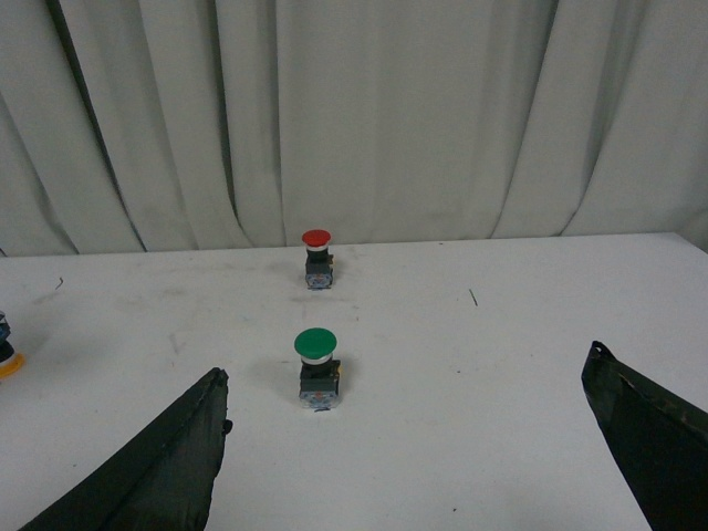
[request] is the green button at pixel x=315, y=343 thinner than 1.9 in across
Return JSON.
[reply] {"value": true}
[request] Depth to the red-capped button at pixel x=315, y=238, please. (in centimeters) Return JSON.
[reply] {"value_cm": 57.4}
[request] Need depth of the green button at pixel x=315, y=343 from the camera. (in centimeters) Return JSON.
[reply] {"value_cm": 39.3}
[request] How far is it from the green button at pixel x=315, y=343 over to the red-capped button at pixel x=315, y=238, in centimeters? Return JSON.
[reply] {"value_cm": 21.1}
